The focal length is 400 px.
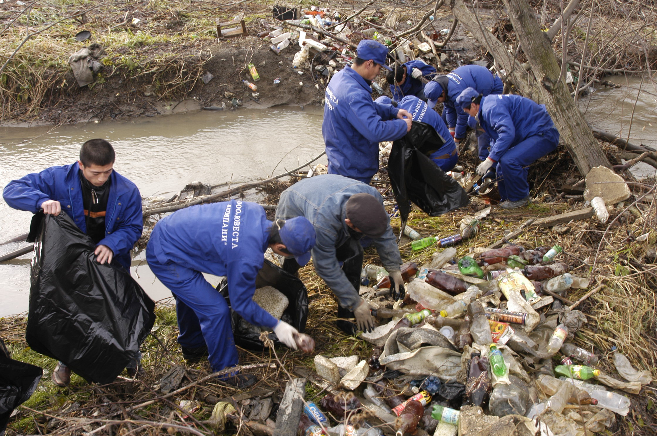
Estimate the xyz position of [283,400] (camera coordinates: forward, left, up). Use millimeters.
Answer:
(2459, 272, -1107)

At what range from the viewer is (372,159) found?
392cm

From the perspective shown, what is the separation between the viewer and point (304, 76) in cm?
911

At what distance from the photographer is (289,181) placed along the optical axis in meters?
5.85

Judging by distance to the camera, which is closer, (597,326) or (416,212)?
(597,326)

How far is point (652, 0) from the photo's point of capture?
5.23 m

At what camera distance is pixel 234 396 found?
8.57 feet

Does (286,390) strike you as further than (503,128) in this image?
No

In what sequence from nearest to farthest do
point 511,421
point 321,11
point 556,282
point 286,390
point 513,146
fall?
point 511,421, point 286,390, point 556,282, point 513,146, point 321,11

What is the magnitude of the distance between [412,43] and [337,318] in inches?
294

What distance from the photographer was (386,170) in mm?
5734

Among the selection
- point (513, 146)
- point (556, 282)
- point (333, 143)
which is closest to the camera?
point (556, 282)

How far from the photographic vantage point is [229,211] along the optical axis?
8.46 ft

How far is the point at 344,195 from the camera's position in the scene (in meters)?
2.71

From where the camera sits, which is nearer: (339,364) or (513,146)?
(339,364)

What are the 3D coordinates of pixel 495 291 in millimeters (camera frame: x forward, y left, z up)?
(3197, -1317, -580)

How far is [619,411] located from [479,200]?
9.70ft

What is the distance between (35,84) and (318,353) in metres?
8.70

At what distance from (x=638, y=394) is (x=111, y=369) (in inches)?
128

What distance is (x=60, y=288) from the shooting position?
249 centimetres

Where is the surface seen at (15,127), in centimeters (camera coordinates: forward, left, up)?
(807, 624, 182)

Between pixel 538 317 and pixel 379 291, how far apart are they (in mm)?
1236

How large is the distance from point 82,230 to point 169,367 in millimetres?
1168
